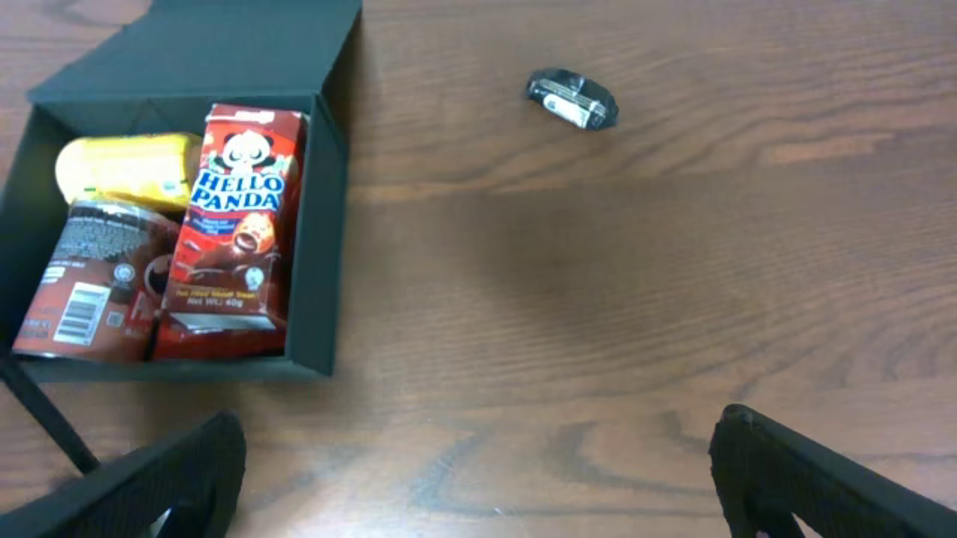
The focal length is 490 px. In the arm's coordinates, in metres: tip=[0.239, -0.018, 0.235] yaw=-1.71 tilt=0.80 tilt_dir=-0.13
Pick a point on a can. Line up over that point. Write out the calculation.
Can: pixel (94, 307)
Spot straight below the gripper: (479, 452)
Error right in the picture ≈ -0.234 m
Error up in the picture ≈ 0.080 m
Picture right, in the arm's axes = (cos(yaw), sin(yaw)) = (cos(-1.71), sin(-1.71)) = (-0.139, -0.990)
Picture up, in the arm's axes = (-sin(yaw), cos(yaw)) = (0.990, -0.139)
Move = error right * picture right + error up * picture up = -0.234 * (-0.139, -0.990) + 0.080 * (0.990, -0.139) = (0.112, 0.221) m
New position = tip + move = (0.239, -0.018) + (0.112, 0.221) = (0.351, 0.203) m
Distance to move = sqrt(0.112^2 + 0.221^2) = 0.248 m
Lined up before the move (within 0.02 m)? 0.248 >= 0.02, so no
